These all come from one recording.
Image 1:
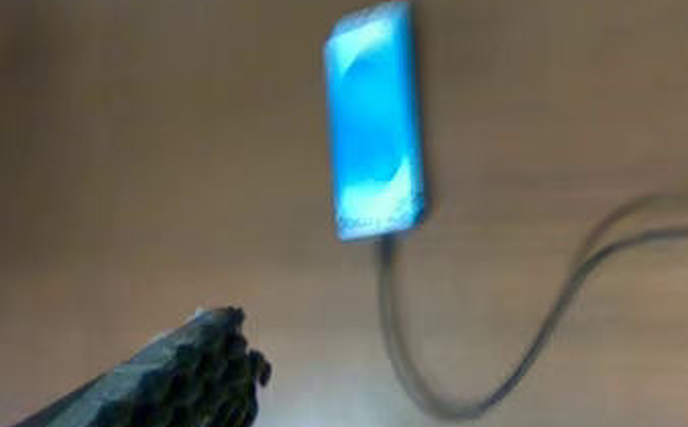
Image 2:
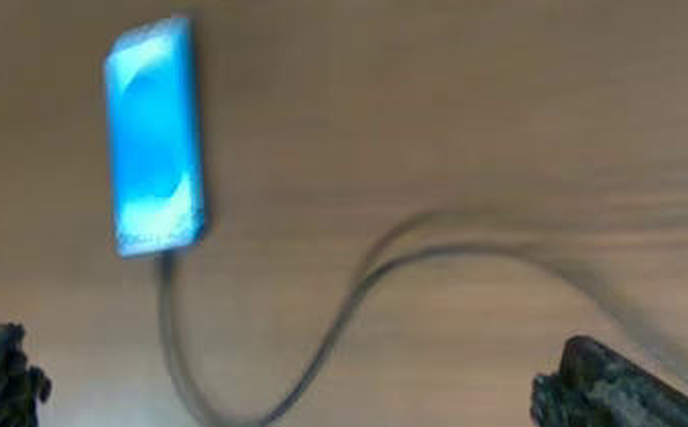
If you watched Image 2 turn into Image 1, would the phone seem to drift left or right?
right
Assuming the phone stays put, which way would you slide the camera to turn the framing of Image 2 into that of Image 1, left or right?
left
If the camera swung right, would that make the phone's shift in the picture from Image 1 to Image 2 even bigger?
yes
